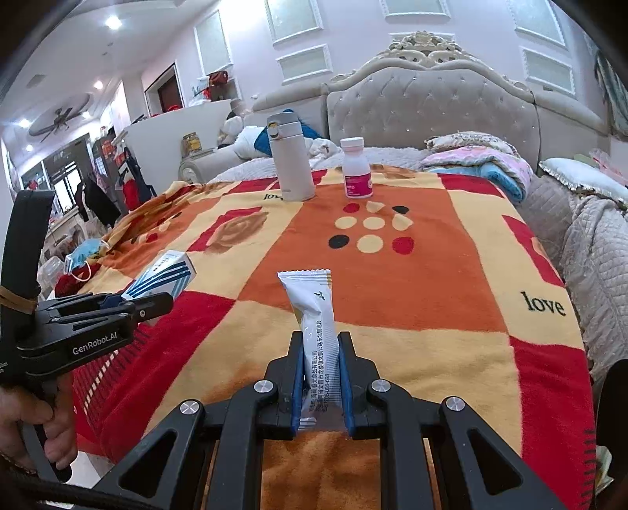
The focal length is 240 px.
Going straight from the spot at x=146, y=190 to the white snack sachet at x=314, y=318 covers 180 cm.
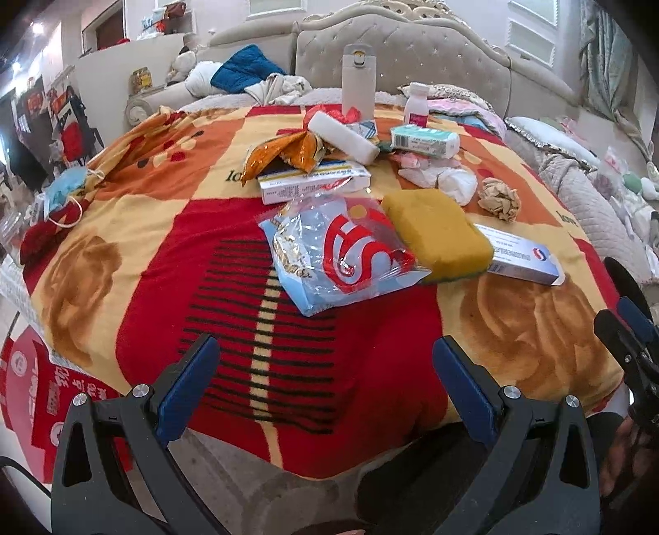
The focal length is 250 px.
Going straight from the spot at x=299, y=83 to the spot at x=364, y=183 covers 126 cm.
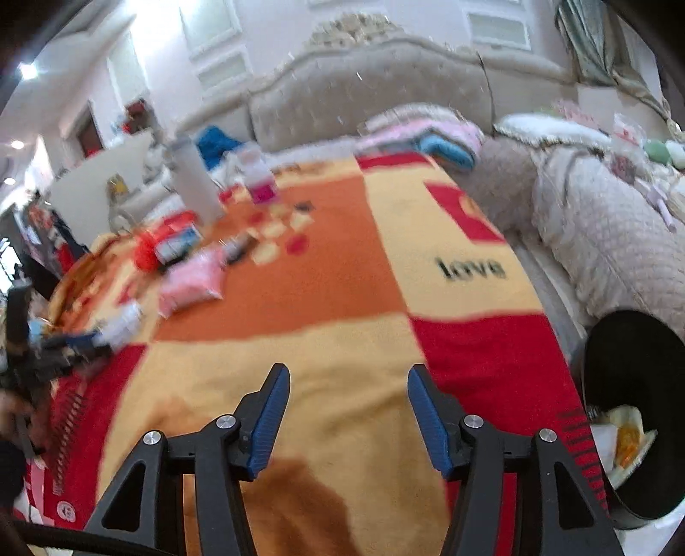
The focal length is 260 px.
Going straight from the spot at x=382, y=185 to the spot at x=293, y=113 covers 138 cm.
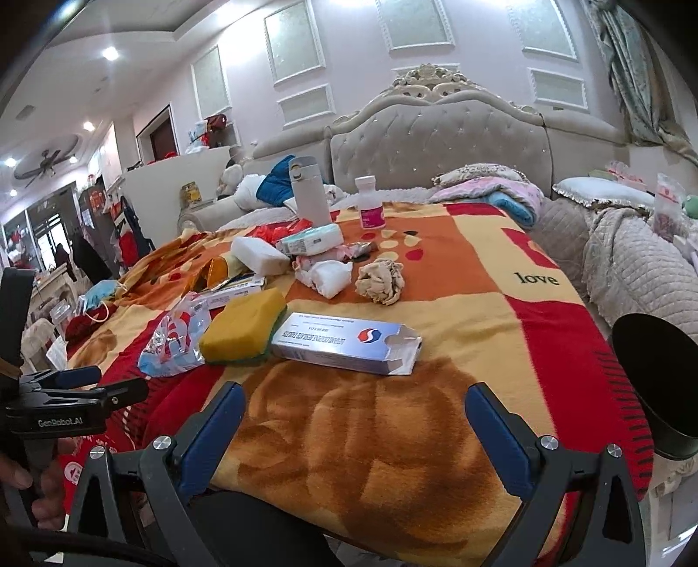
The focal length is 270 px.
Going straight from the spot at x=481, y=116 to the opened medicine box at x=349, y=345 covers 174 cm.
